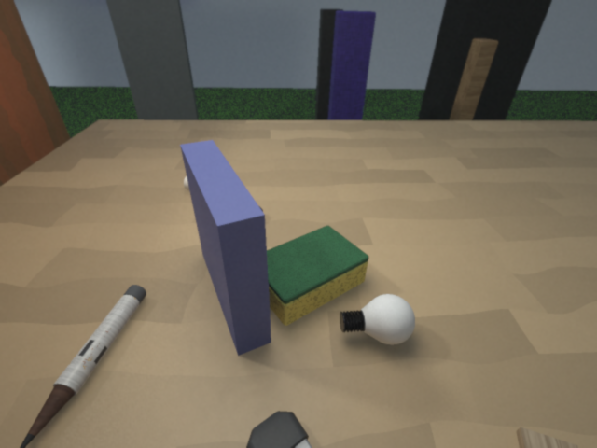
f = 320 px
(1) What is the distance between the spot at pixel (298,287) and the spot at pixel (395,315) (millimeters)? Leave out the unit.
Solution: 78
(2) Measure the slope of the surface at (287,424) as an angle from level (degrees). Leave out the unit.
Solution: 1
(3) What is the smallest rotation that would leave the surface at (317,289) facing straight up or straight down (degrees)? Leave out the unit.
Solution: 88
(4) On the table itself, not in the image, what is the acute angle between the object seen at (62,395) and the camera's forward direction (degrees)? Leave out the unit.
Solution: 7
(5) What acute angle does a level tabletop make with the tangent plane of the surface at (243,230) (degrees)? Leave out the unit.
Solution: 90
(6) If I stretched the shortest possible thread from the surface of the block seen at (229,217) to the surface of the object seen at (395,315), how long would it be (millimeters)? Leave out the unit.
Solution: 56
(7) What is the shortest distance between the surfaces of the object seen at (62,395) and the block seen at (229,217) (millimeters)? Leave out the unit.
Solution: 58
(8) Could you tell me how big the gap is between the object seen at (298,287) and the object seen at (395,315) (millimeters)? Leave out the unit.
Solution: 26
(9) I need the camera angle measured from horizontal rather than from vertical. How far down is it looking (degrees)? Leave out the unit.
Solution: 35
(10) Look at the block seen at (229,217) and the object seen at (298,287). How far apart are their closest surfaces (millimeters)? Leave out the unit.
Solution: 6
